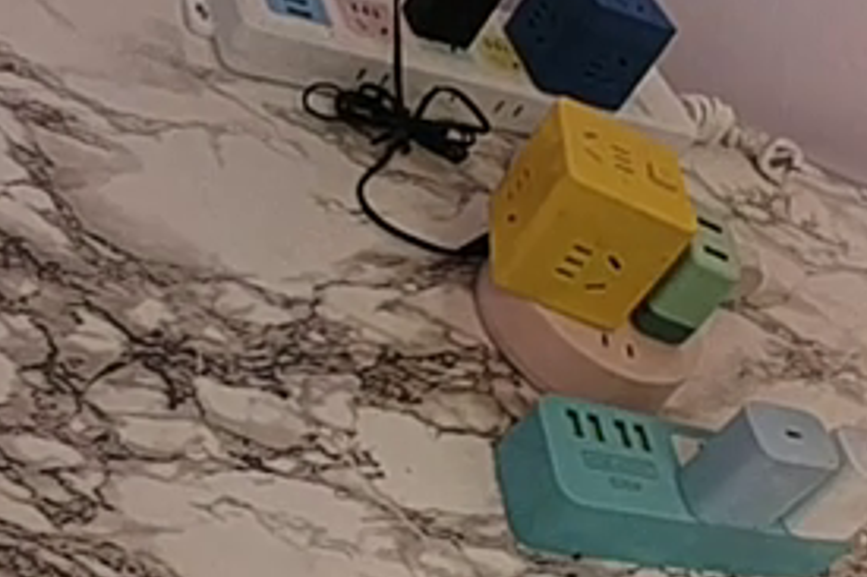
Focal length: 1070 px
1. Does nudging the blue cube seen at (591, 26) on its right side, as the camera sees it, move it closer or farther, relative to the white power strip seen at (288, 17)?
closer
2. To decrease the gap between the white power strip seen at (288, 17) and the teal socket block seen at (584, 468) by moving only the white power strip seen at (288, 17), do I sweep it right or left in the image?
right
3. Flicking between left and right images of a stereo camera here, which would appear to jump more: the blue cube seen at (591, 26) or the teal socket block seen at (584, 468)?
the teal socket block
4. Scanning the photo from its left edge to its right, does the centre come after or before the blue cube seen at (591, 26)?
before
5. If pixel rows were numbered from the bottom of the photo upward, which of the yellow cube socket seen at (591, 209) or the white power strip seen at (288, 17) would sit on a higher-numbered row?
the white power strip
